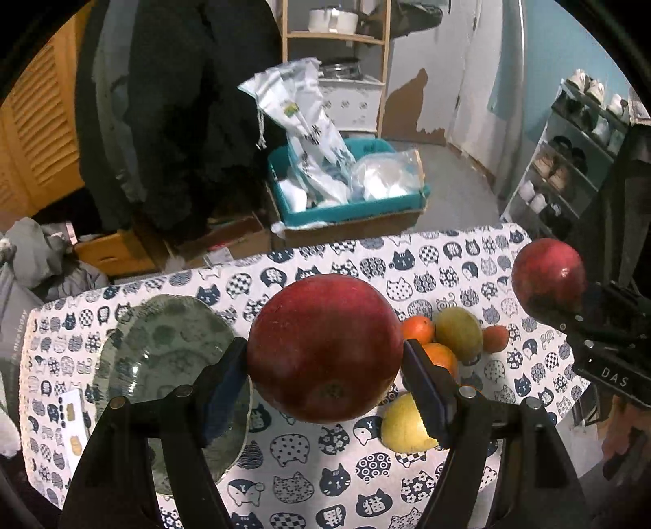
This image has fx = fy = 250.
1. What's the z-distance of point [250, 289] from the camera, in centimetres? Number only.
32.7
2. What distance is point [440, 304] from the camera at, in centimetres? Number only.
35.8
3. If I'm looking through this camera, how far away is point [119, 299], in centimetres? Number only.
30.7
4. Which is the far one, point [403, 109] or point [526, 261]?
point [403, 109]
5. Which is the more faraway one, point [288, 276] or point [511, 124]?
point [511, 124]
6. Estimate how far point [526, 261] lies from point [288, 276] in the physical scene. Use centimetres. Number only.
29.1
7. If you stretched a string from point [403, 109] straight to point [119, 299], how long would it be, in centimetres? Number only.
179.6
